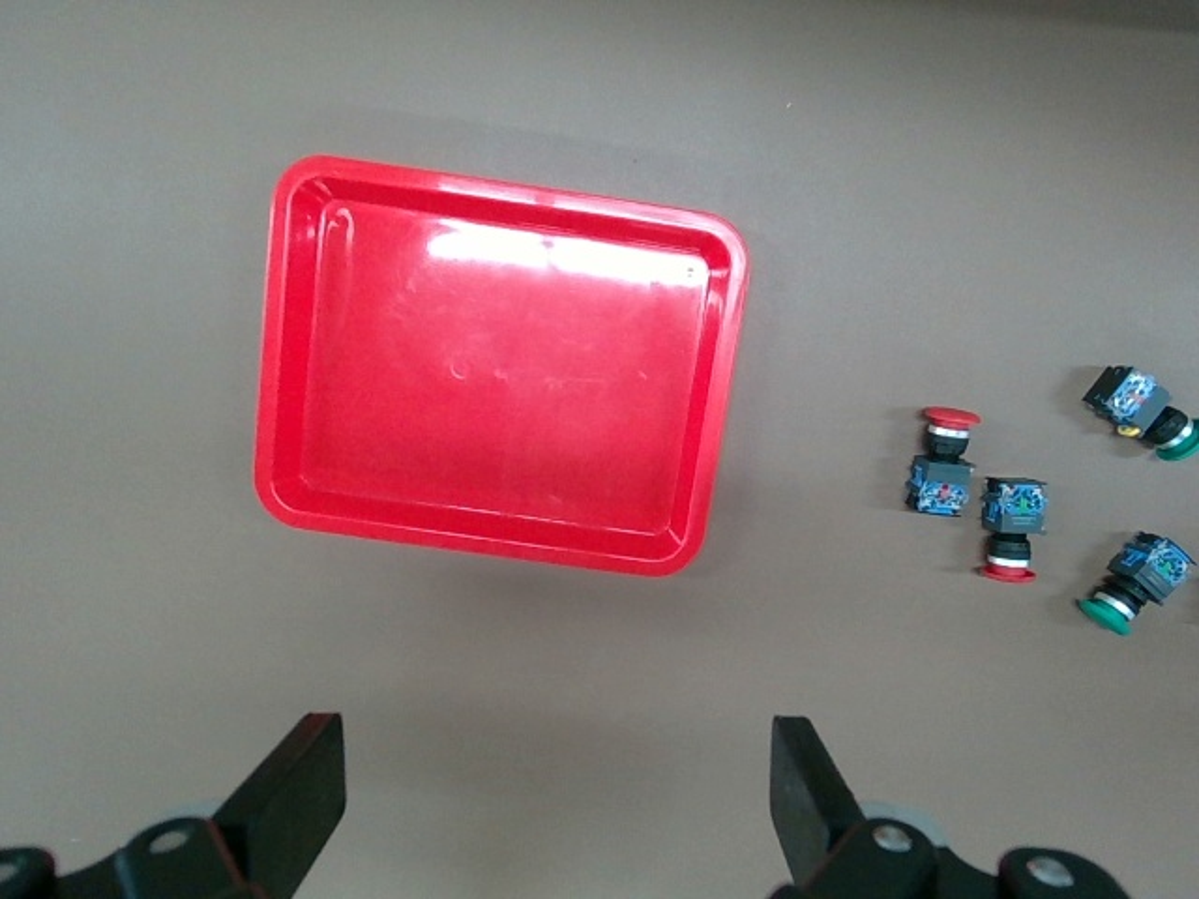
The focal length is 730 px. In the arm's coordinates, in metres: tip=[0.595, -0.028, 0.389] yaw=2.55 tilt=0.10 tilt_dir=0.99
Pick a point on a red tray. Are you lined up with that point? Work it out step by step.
Red tray: at (280, 375)
Spot straight below the gripper: (591, 440)
Offset right in the picture ≈ -0.221 m
Offset up in the picture ≈ 0.055 m
Picture right, in the arm's axes = (cos(yaw), sin(yaw)) = (cos(2.55), sin(2.55)) = (-0.830, 0.558)
Picture up, in the arm's axes = (-sin(yaw), cos(yaw)) = (-0.558, -0.830)
Move = offset right * picture right + offset up * picture up = -0.221 * (-0.830, 0.558) + 0.055 * (-0.558, -0.830) = (0.153, -0.169) m
Goal = tip + move = (0.595, -0.028) + (0.153, -0.169) = (0.748, -0.197) m
Length of the move = sqrt(0.153^2 + (-0.169)^2) = 0.228 m
Lined up (within 0.02 m)? 0.228 >= 0.02, so no
